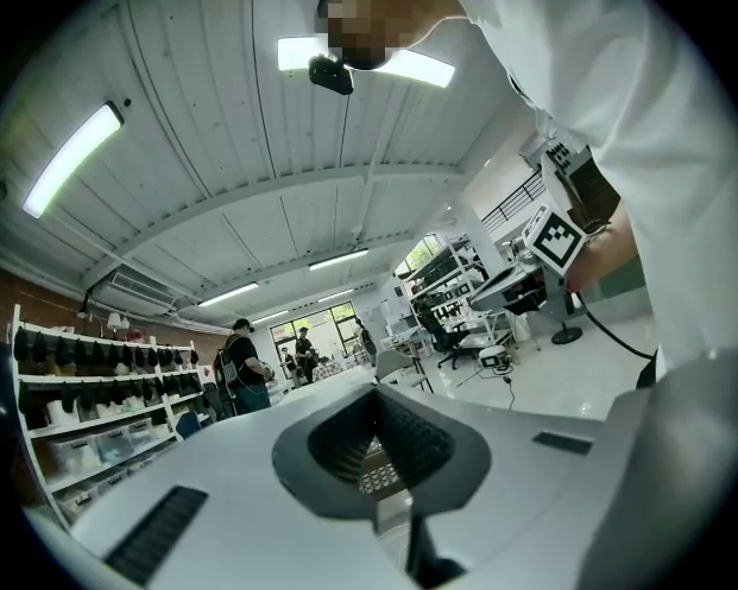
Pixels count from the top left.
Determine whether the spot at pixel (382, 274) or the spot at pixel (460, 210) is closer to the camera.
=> The spot at pixel (460, 210).
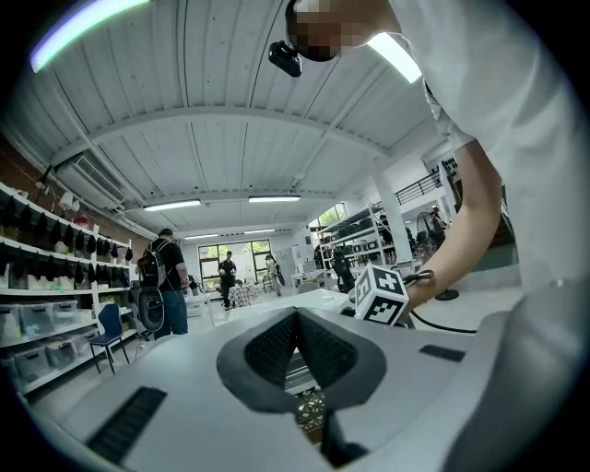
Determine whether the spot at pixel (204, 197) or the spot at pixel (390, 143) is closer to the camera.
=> The spot at pixel (390, 143).
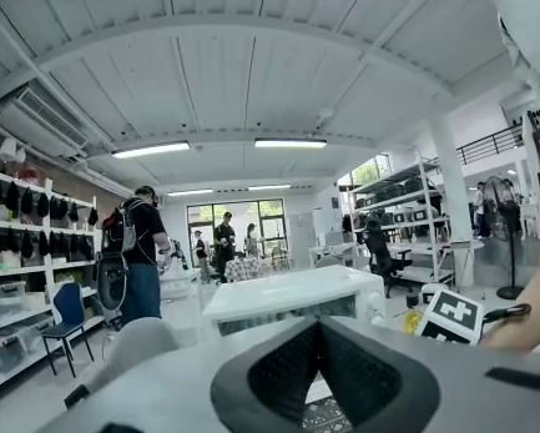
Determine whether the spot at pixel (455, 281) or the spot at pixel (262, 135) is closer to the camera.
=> The spot at pixel (455, 281).
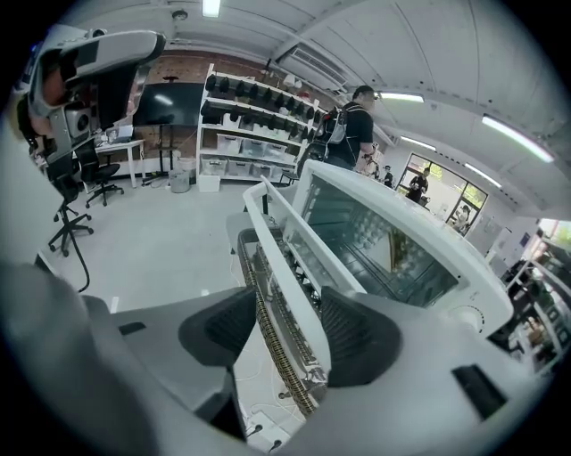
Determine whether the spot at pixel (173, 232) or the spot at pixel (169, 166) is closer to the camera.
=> The spot at pixel (173, 232).
